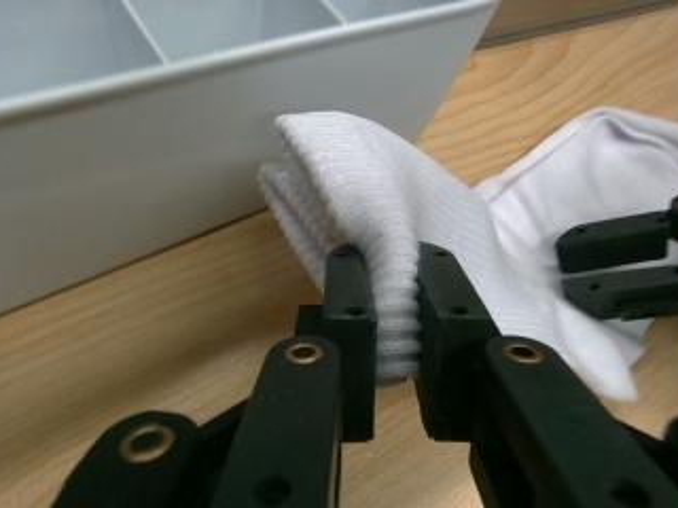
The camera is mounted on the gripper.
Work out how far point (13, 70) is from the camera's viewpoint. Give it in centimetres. 15.0cm
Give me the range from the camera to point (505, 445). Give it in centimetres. 6.5cm
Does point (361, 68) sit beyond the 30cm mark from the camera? no
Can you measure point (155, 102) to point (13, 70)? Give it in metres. 0.091m
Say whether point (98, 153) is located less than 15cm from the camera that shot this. yes
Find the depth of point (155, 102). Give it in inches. 3.8in
